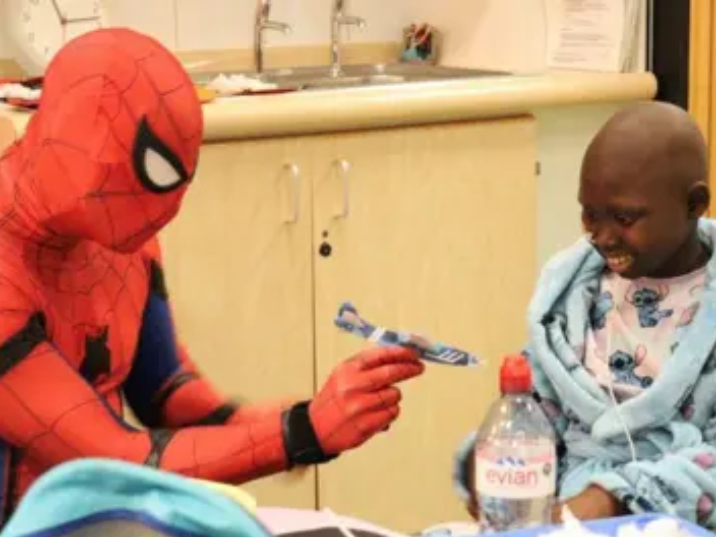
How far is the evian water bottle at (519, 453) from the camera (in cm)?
149.7
